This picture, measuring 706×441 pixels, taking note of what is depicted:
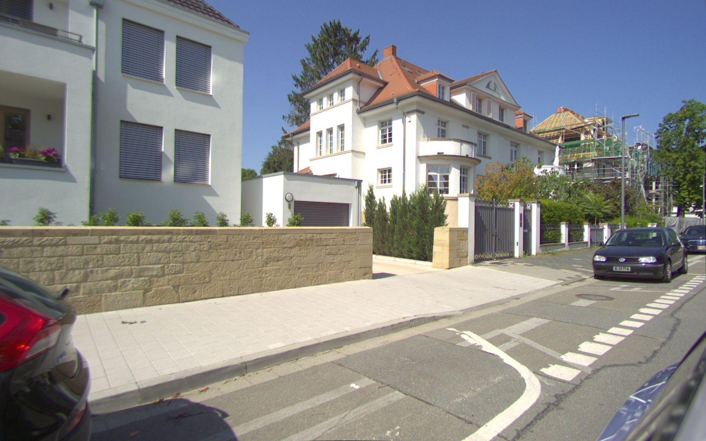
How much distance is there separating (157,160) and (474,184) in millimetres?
17082

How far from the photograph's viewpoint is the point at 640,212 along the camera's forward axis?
106 feet

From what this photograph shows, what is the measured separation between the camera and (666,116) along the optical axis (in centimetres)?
5091

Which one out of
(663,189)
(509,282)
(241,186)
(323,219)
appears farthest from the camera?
(663,189)

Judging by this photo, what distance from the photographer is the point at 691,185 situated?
49.1m

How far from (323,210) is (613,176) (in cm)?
3600

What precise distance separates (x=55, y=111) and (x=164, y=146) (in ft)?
9.24

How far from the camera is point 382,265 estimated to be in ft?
39.2

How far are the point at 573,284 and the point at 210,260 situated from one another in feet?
29.4

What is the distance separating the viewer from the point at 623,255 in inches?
391

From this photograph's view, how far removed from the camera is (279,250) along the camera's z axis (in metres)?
7.54

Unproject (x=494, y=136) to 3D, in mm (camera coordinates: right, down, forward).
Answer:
(10842, -5703, 27150)

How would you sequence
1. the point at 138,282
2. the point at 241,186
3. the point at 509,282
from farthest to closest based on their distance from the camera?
1. the point at 241,186
2. the point at 509,282
3. the point at 138,282

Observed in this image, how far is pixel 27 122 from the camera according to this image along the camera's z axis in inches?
395

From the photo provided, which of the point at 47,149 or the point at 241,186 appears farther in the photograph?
the point at 241,186

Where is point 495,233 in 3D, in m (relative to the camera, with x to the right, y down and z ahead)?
(5.36, 0.62, 13.35)

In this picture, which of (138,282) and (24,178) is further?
(24,178)

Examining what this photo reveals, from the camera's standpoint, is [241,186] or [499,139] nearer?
[241,186]

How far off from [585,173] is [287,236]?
137 feet

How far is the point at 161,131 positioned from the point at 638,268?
14323mm

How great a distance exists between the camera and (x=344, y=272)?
28.4 ft

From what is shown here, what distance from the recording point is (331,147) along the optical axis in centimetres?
2604

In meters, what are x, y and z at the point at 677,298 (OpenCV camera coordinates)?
(6.60, 1.60, 7.32)
